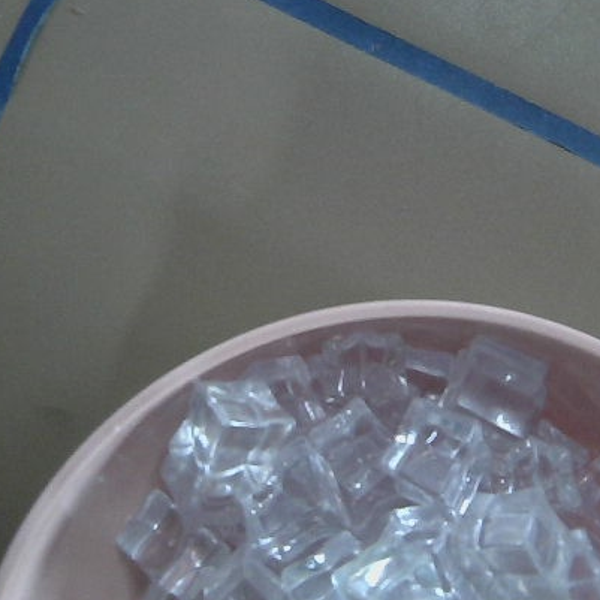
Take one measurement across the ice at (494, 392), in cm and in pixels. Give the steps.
True span ≈ 2.1 cm
Opposite edges: (484, 419), (513, 350)
Apparent span = √((513 − 484)² + (419 − 350)²) = 75 px
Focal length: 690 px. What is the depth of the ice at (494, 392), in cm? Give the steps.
Depth = focal length × true span ÷ apparent span = 690 × 2.1 ÷ 75 = 19.3 cm
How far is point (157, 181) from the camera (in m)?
0.25
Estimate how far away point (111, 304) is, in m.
0.25
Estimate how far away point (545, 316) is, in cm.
25.5
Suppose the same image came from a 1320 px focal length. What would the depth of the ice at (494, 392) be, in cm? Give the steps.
Depth = focal length × true span ÷ apparent span = 1320 × 2.1 ÷ 75 = 37.0 cm
